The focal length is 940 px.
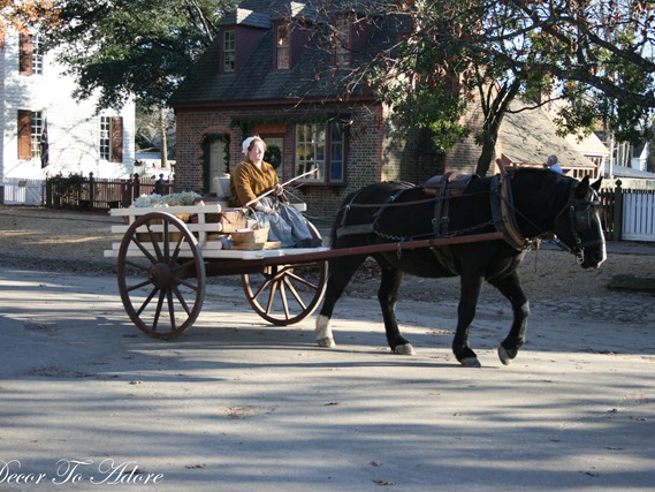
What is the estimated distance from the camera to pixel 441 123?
25.4 m

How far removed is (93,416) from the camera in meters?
6.92

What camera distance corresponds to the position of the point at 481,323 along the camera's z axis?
1270cm

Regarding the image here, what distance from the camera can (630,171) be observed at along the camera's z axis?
66.9 meters

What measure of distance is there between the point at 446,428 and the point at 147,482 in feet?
7.47

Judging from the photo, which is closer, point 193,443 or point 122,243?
point 193,443

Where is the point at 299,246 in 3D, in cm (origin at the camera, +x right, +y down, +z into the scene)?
(-32, 0, 1094)

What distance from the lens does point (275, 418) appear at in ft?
22.7

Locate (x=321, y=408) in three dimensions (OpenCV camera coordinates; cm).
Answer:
(-4, 125, 728)

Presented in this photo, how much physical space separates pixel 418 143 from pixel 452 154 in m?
1.62

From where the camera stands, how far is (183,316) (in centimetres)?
1179

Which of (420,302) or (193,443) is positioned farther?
(420,302)

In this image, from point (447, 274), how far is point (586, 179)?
1.77 meters

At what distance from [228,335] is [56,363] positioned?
233 cm

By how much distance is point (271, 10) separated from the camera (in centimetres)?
3467

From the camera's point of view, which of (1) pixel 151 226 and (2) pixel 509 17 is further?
(2) pixel 509 17

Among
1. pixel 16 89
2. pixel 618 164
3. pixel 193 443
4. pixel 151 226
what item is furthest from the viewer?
pixel 618 164

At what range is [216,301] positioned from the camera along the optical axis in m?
14.2

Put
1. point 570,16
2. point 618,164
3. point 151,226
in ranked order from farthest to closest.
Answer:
1. point 618,164
2. point 570,16
3. point 151,226

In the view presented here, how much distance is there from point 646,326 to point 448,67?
4811 millimetres

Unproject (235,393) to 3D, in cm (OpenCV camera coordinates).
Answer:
(-76, 121, 776)

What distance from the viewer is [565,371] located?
9029mm

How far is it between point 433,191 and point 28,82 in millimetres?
34713
